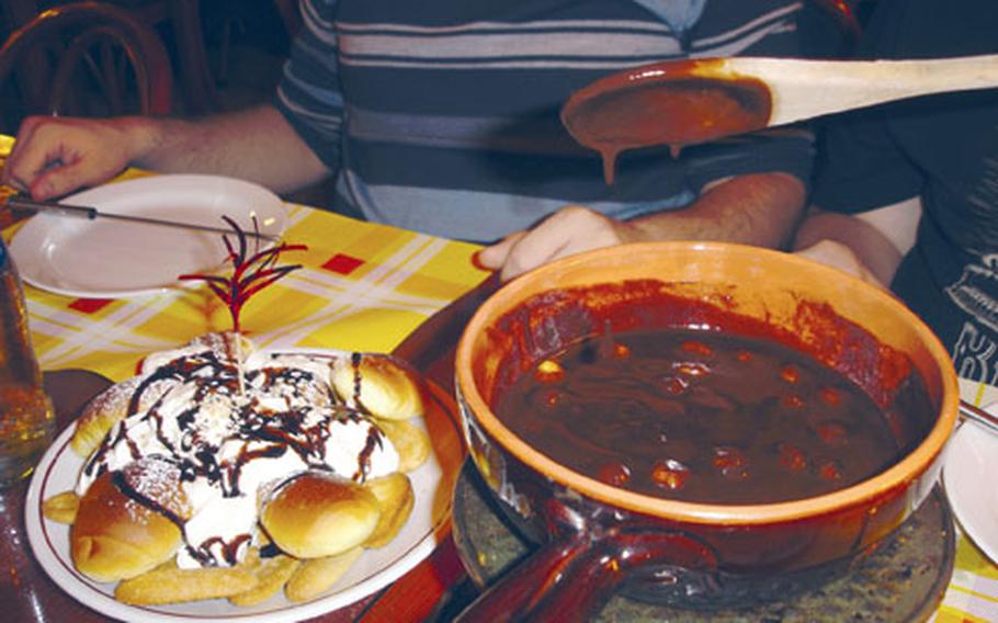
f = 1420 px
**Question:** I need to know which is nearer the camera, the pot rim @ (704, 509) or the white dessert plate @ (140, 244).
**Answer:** The closer one is the pot rim.

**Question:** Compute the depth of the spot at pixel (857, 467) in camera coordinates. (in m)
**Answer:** Roughly 0.607 m from the viewpoint.

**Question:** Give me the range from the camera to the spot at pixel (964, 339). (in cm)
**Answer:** Somewhere near 107.5 cm.

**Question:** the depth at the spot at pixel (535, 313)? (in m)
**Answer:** I'd say 0.659 m.

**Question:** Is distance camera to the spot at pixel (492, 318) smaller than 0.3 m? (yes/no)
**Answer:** No

